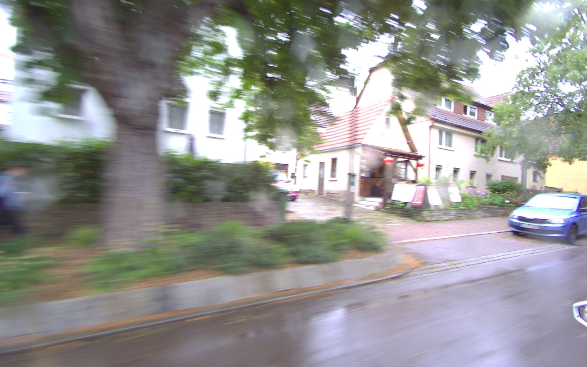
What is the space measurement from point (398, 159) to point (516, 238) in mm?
7793

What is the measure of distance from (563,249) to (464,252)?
314cm

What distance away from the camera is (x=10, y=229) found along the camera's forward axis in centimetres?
497

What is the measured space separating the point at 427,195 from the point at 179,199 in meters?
10.2

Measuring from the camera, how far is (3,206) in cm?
497

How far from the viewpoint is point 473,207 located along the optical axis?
14.5 metres

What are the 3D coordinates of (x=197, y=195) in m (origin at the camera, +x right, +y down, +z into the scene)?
(-2.61, 0.26, 7.99)

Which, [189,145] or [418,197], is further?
[418,197]

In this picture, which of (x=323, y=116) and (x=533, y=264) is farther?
(x=533, y=264)

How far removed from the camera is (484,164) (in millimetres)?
22463

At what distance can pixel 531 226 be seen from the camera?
9608 mm

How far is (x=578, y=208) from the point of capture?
31.5 feet

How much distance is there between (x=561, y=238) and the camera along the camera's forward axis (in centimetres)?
941

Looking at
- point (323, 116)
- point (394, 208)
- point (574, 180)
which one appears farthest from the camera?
point (574, 180)

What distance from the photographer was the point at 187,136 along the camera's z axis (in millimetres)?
9789

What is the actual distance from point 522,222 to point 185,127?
40.5 feet

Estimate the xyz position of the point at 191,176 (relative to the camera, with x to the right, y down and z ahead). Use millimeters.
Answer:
(-2698, -226, 7783)

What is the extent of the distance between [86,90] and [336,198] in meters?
14.0

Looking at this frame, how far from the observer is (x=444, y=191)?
14136mm

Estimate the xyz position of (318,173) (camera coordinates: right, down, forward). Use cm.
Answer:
(147, -74, 1928)

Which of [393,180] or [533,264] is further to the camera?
[393,180]

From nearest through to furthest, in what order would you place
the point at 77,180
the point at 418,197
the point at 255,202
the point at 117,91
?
the point at 117,91, the point at 77,180, the point at 255,202, the point at 418,197

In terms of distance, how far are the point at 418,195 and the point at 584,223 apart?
5.21 m
